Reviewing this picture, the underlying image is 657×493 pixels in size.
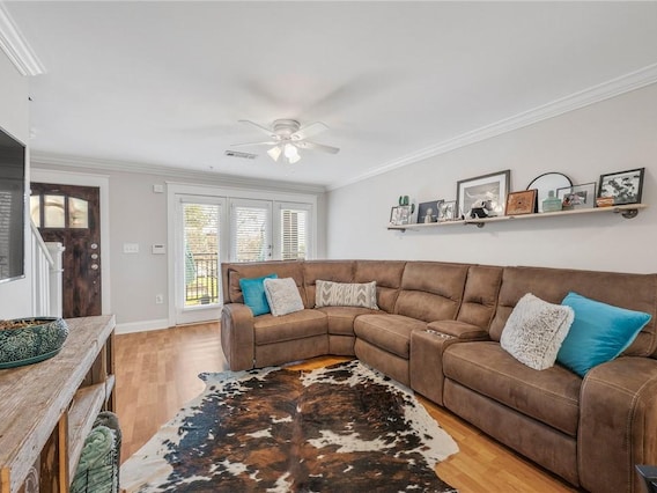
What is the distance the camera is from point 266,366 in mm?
2977

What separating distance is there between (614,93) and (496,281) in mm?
1600

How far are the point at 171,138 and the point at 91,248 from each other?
2046mm

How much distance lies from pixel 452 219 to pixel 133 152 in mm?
3918

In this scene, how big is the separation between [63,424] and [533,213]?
10.3 feet

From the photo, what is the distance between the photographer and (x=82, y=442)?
3.66 feet

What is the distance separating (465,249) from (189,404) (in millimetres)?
2980

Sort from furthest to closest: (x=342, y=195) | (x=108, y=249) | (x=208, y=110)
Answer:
(x=342, y=195) → (x=108, y=249) → (x=208, y=110)

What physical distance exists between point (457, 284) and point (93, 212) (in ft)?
15.2

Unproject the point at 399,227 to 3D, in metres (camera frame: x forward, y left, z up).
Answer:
(4.03, -0.95, 0.25)

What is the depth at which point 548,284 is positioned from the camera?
220cm

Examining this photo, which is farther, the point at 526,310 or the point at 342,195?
the point at 342,195

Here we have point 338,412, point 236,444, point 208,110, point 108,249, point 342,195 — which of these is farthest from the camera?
point 342,195

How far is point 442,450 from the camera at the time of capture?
1.80m

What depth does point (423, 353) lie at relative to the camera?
2340 mm

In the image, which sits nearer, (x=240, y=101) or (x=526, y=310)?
(x=526, y=310)

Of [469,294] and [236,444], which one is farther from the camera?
[469,294]

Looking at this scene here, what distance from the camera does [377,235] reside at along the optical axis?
467 cm

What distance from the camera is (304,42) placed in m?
1.77

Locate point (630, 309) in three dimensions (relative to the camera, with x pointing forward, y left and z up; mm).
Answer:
(1824, -1828, -380)

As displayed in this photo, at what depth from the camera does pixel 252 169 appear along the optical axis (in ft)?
15.4

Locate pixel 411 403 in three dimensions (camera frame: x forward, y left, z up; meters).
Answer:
(2.33, -0.63, -1.20)

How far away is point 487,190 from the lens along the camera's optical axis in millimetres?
3068
